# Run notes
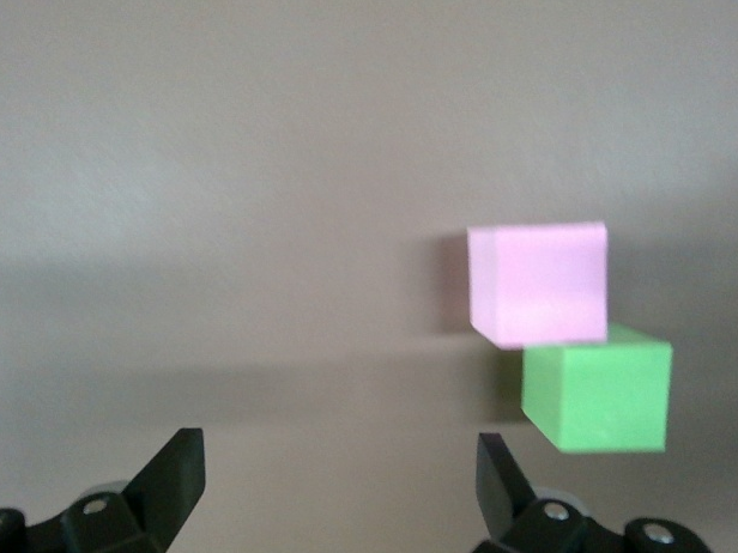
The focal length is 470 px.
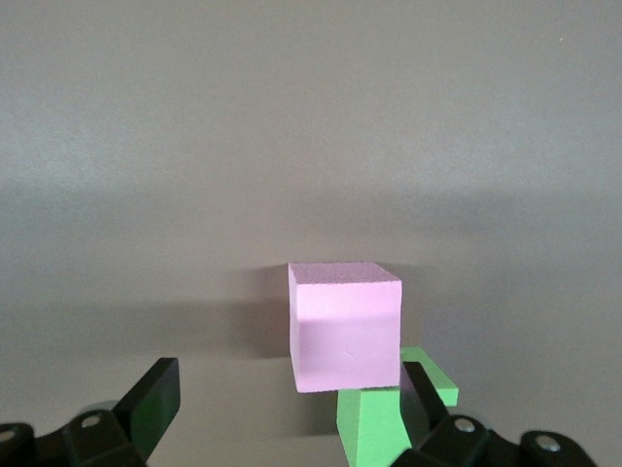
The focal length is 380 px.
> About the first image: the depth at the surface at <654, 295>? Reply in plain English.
About 306 mm.
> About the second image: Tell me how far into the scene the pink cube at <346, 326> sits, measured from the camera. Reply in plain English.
I'd say 205 mm.
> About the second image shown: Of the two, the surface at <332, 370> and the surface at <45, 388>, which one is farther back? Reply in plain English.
The surface at <45, 388> is farther.
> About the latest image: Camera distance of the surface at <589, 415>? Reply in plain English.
Roughly 305 mm from the viewpoint.
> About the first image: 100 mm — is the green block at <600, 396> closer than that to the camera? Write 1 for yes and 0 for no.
0
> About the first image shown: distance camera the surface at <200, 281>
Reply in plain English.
About 298 mm.
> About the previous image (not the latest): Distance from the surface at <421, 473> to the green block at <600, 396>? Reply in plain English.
Close to 131 mm.
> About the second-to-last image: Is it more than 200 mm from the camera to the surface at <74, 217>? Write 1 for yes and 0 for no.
1
